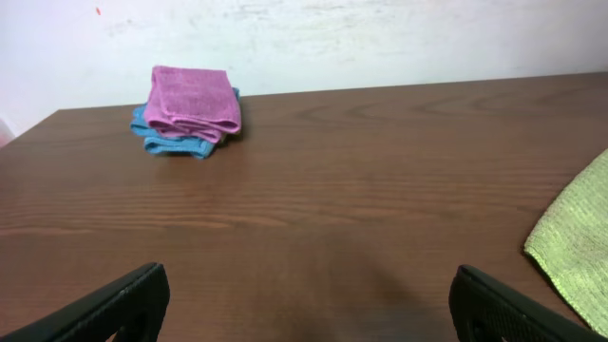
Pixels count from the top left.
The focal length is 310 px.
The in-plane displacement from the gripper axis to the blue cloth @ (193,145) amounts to 16 centimetres to the left and 9 centimetres down.
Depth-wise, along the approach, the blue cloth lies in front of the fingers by 34 centimetres.
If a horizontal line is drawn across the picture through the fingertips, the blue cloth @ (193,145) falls above it.
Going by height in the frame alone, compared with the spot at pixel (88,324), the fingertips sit higher.
